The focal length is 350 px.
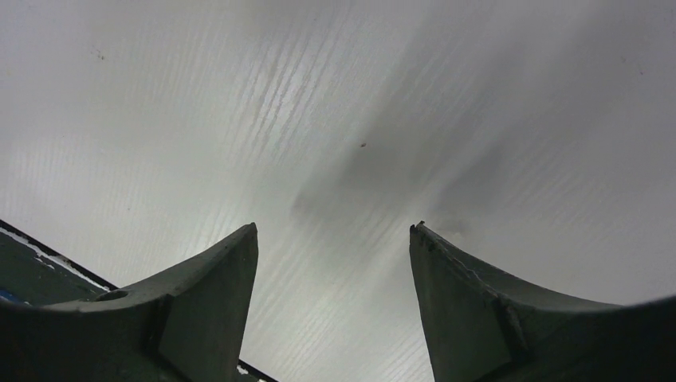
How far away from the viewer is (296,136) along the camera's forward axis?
0.524ft

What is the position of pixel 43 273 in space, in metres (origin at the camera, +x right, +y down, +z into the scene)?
(-0.204, 0.057, 0.238)

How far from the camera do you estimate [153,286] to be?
3.18 inches

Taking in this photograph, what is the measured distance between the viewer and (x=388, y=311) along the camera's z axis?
0.617 ft

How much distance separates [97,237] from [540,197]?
24.8 cm

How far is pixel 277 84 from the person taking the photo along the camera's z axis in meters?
0.152

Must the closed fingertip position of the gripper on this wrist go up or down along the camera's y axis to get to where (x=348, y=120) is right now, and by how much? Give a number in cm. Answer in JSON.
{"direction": "up", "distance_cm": 4.8}

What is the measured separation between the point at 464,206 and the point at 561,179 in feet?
0.131

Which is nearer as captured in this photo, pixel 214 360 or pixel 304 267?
pixel 214 360

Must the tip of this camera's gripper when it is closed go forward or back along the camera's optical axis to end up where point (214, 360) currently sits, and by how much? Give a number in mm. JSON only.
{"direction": "back", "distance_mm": 54}

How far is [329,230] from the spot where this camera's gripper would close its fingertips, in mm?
27

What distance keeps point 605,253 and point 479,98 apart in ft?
0.295

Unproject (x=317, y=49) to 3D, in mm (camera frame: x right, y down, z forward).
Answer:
(-8, -59, 143)

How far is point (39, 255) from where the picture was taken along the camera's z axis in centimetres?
23.1

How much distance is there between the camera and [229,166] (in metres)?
0.174

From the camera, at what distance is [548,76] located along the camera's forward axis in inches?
5.07

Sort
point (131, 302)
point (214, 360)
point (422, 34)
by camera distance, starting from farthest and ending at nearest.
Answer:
point (422, 34) > point (214, 360) > point (131, 302)

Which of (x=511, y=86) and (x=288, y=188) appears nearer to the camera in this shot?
(x=511, y=86)

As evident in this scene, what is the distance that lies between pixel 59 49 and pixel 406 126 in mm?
173

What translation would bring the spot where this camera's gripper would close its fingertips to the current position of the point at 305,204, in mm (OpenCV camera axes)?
(-14, -10, 23)

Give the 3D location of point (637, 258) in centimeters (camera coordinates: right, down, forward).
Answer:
(13.1, 2.9, 14.8)

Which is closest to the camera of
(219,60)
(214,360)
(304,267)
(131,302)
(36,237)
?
(131,302)

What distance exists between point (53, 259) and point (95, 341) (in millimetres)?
238

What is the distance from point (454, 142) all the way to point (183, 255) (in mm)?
164

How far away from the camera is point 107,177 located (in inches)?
7.62

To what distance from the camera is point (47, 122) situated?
18.7cm
